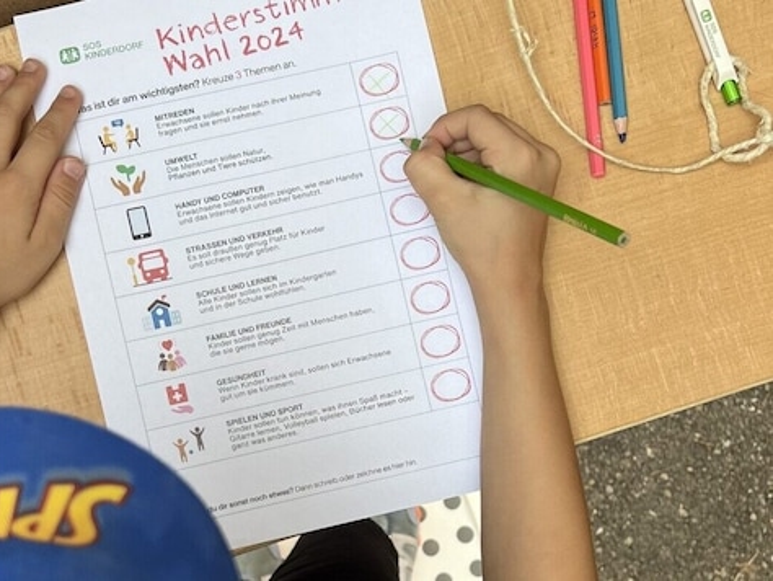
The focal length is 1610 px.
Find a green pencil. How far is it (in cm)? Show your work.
Pixel: (530, 198)
Endpoints: (401, 139), (628, 242)
Apparent span = √((628 − 401)² + (242 − 139)²) = 249 px
True span ≈ 13.5 cm
Distance = focal length × true span / apparent span = 1610 × 13.5 / 249 = 87.3 cm
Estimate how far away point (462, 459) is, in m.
0.927
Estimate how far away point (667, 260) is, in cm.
93.2
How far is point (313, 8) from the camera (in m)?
0.927
